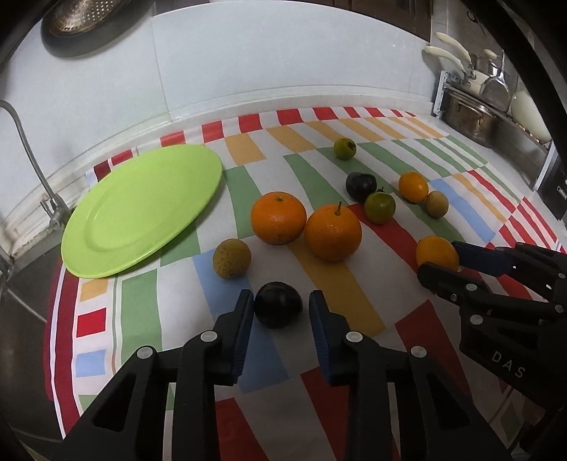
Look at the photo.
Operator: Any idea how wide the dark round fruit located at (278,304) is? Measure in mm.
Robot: roughly 26 mm
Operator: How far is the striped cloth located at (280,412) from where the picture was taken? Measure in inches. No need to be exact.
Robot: roughly 4 in
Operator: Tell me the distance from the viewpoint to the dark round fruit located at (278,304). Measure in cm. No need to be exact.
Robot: roughly 11 cm
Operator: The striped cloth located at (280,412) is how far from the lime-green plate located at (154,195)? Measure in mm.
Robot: roughly 238 mm
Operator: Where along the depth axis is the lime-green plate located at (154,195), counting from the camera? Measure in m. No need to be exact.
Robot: roughly 0.21 m
